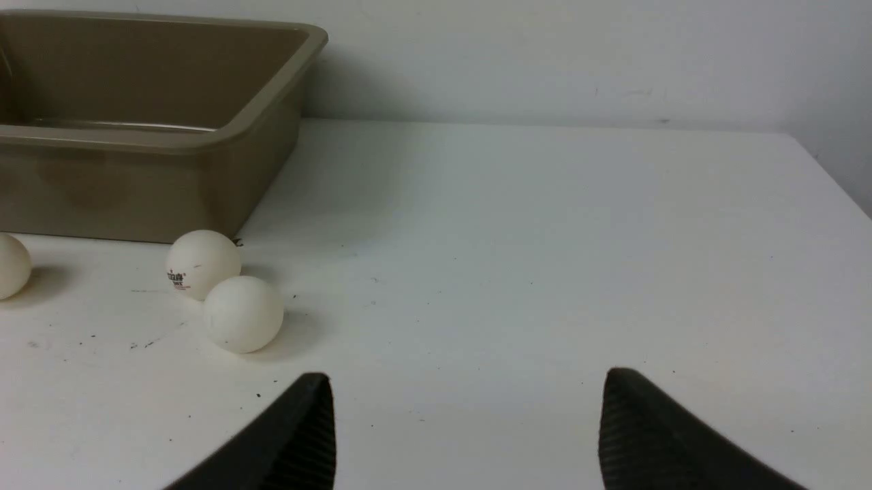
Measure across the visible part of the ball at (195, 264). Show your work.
Physical span ≈ 3.8 cm
Endpoints: (172, 281), (231, 241)
Span in the image = √((231 − 172)² + (281 − 241)²) = 71 px
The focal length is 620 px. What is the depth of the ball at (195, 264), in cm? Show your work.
Depth = focal length × physical span / span in the image = 620 × 3.8 / 71 = 33.2 cm
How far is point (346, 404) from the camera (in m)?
0.309
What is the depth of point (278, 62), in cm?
50.9
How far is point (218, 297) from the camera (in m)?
0.316
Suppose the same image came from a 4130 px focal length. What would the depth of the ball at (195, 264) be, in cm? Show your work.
Depth = focal length × physical span / span in the image = 4130 × 3.8 / 71 = 221.0 cm
